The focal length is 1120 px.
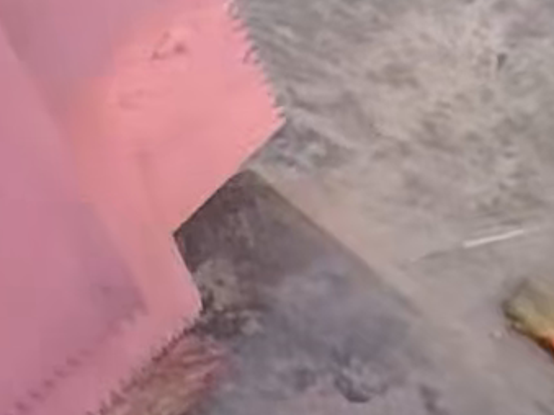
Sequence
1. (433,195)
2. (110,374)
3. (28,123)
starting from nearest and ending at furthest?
(28,123), (110,374), (433,195)

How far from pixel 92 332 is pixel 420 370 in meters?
0.53

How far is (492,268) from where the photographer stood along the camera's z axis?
1.81m

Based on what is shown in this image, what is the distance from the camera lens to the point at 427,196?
1882 millimetres

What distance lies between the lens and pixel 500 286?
1787mm

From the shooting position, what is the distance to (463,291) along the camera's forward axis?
1771mm

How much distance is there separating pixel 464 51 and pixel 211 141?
64.9 centimetres

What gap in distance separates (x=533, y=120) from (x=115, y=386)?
935 millimetres

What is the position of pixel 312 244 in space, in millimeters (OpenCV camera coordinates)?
(55, 56, 1755)

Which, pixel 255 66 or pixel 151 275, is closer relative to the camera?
pixel 151 275

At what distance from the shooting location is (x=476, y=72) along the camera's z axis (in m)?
2.04

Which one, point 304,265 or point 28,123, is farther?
point 304,265

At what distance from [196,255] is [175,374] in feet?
0.94

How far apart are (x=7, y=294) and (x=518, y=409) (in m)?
0.77

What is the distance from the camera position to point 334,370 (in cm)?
165.9

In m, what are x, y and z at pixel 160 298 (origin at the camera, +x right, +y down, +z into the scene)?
(-0.151, 0.118, 1.470)

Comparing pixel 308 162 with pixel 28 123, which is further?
pixel 308 162

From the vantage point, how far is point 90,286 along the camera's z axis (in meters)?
1.36

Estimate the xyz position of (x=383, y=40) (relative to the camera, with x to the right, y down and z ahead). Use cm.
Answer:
(19.3, -30.5, 204.6)

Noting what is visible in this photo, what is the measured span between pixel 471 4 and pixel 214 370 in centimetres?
100.0

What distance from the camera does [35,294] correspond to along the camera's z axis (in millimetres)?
1329

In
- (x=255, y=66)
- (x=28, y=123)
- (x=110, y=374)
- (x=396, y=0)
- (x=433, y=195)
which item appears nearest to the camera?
(x=28, y=123)

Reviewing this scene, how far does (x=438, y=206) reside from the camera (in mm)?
1876
